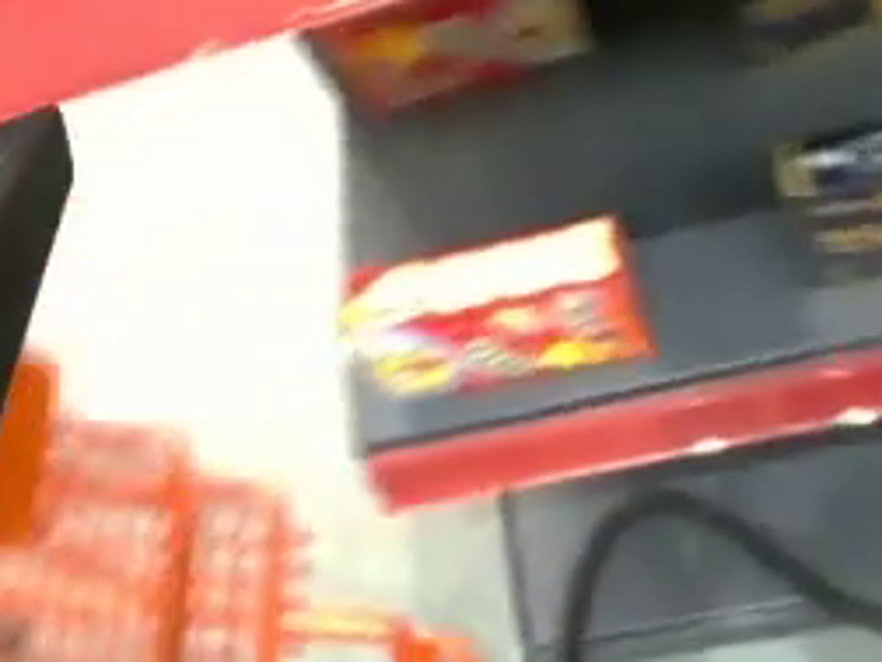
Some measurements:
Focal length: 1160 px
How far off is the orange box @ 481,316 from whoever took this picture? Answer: approximately 0.662 meters
